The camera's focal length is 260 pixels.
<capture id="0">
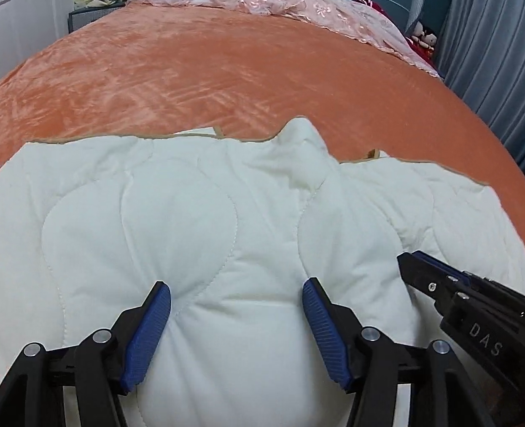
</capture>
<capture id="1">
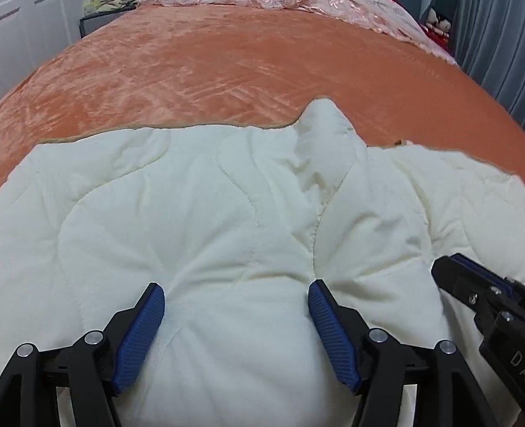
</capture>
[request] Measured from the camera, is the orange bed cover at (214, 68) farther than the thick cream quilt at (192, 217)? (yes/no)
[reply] yes
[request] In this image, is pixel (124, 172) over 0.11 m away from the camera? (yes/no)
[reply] yes
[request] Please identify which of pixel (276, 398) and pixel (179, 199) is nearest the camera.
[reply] pixel (276, 398)
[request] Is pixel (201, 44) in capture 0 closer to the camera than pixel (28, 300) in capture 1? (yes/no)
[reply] no
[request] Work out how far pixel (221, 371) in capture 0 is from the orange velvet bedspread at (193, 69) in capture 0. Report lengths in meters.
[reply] 0.416
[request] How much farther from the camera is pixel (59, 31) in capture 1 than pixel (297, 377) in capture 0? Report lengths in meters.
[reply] 0.775
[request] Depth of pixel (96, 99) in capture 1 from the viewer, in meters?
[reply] 0.274
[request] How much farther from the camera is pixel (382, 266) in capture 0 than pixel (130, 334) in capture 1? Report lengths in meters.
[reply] 0.067
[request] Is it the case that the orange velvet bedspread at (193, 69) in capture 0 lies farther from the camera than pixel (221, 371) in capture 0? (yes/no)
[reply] yes
